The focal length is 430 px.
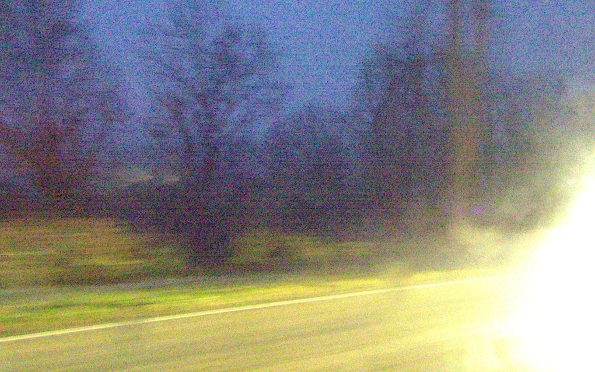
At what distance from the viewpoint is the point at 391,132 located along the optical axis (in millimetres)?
44134

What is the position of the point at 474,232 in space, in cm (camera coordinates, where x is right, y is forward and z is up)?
(613, 1440, -155)

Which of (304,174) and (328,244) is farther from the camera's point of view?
(304,174)

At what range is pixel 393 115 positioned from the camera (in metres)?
45.0

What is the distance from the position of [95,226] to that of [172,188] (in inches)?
1149

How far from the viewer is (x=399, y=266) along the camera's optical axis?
8.62 m

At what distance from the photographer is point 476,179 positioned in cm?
1446

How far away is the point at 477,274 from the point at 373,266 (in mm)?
2193

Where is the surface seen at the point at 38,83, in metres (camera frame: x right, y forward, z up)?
(-17.80, 31.74, 6.81)

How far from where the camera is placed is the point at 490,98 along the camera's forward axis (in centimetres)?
1404

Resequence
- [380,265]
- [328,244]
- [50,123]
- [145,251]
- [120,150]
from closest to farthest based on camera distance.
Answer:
[380,265], [145,251], [328,244], [50,123], [120,150]

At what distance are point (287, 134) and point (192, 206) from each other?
1601 cm

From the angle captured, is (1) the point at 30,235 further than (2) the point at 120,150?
No

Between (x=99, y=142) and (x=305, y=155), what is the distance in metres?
19.8

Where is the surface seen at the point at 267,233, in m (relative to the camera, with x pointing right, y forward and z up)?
(-0.80, 11.93, -1.25)

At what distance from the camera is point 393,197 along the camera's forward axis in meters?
44.5

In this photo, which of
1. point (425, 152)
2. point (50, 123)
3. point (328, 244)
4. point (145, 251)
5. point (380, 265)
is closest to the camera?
point (380, 265)

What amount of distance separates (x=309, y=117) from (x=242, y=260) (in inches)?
1531

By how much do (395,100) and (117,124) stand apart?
27419 millimetres

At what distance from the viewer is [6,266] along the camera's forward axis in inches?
345

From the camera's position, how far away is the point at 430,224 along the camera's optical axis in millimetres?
44624

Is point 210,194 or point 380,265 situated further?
point 210,194

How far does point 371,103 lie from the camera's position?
4248 cm
